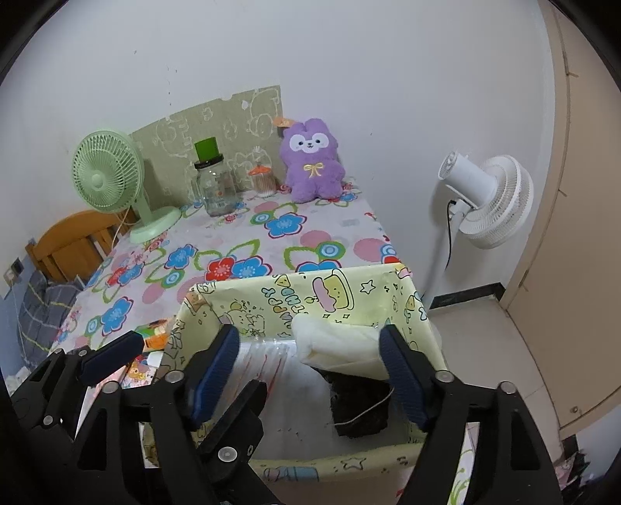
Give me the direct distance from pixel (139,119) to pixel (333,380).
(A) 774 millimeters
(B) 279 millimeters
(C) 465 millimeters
A
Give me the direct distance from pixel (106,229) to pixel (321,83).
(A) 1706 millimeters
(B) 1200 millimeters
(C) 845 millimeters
C
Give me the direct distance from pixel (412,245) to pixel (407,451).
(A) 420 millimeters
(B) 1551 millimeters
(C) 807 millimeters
C
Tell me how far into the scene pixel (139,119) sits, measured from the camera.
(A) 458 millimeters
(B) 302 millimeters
A
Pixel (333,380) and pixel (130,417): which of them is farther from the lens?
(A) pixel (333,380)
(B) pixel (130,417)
A
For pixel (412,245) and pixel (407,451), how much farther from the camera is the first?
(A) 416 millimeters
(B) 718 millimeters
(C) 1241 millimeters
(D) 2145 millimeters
B
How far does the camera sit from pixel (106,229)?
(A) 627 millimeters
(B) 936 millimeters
A
